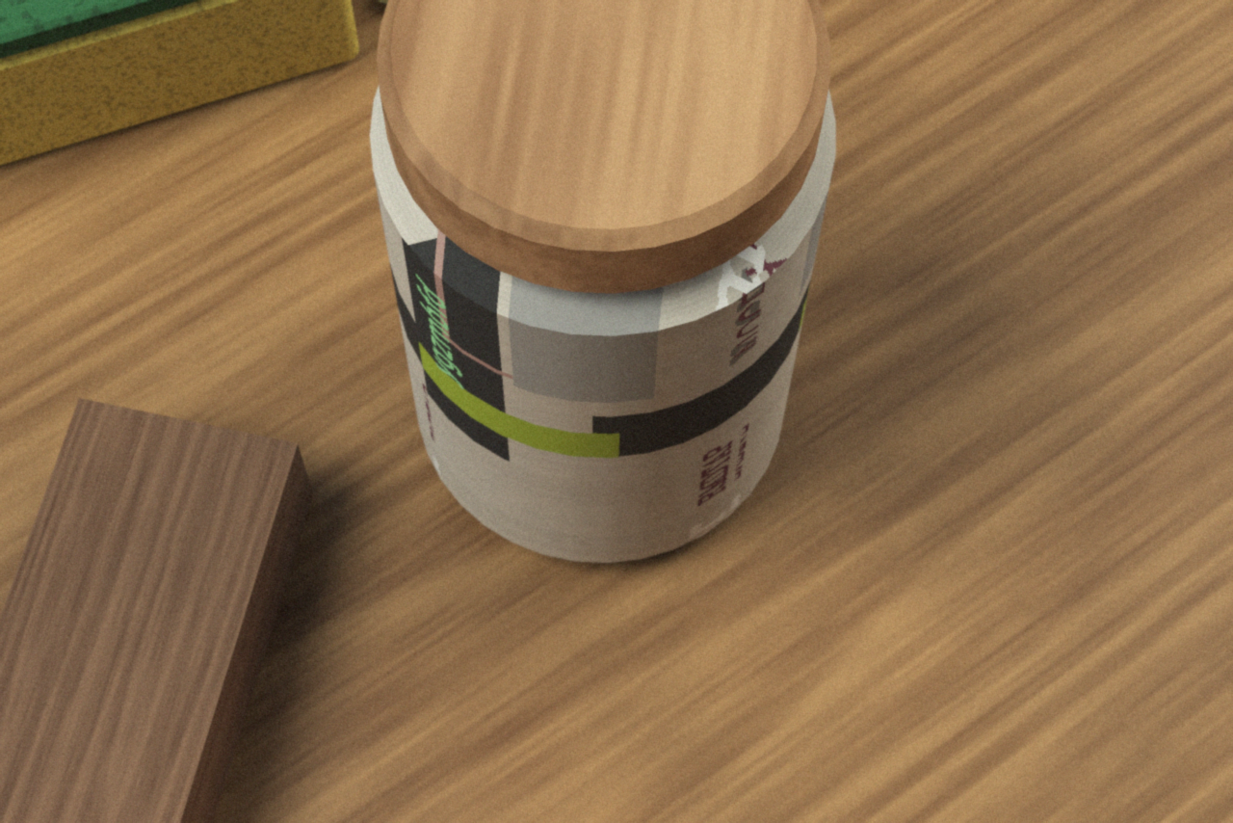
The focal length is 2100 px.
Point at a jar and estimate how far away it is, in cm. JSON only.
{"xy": [602, 252], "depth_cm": 26.0}
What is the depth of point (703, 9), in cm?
27.2
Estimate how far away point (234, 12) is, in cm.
37.2
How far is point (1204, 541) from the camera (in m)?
0.360
